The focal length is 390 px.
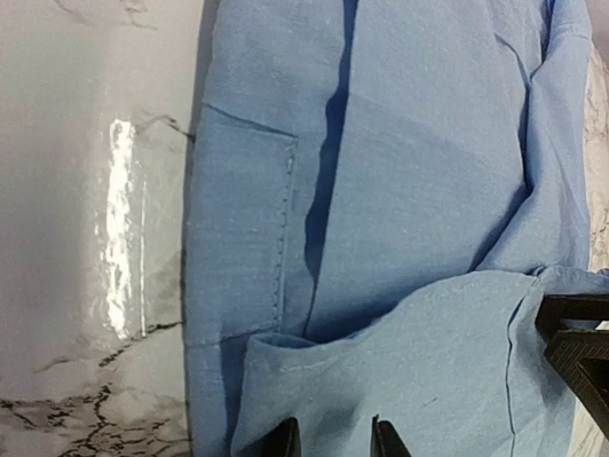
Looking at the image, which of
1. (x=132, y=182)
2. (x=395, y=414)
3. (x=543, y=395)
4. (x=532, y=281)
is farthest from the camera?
(x=543, y=395)

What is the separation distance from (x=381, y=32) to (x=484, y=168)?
2.52 inches

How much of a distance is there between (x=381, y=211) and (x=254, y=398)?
56 millimetres

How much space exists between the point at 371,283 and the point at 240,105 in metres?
0.06

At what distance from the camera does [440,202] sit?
0.11m

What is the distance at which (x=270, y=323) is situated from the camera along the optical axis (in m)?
0.09

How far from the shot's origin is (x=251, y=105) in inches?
3.24

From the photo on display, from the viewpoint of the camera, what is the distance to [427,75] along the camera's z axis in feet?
0.34

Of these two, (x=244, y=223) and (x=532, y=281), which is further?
(x=532, y=281)

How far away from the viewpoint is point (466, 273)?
0.12m

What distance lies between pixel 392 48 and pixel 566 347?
0.467 feet

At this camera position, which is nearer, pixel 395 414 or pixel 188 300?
pixel 188 300

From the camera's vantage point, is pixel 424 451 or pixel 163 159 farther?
pixel 424 451

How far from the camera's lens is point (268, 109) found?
0.275 feet

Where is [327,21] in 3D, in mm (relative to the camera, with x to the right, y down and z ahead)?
(5, -51, 85)

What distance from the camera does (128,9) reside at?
0.07 meters

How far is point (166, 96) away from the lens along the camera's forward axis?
0.08 metres

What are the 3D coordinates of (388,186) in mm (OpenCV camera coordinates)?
(22, -11, 100)

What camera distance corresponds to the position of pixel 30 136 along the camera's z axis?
6.5cm

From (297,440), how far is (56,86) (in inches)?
3.85

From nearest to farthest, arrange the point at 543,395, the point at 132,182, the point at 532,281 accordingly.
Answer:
the point at 132,182
the point at 532,281
the point at 543,395

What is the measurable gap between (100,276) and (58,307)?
11mm

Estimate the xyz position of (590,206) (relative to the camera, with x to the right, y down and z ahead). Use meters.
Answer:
(0.248, -0.021, 0.272)
